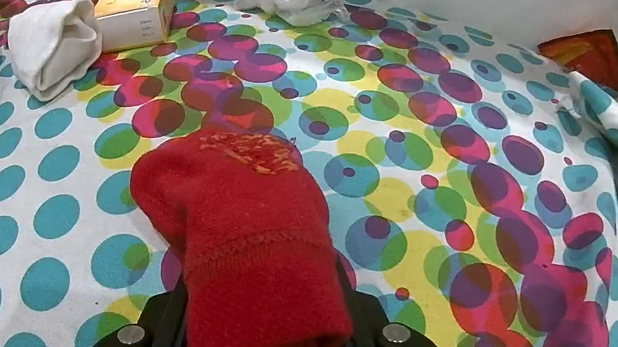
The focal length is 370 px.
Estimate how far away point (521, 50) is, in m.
0.232
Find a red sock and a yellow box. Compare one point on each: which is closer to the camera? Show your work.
Red sock: at (235, 201), depth ≈ 9.8 cm
Yellow box: at (137, 3), depth ≈ 21.6 cm
Depths: 9.8 < 21.6
Closer: red sock
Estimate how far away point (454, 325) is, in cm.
11.3
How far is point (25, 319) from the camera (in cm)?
11.6
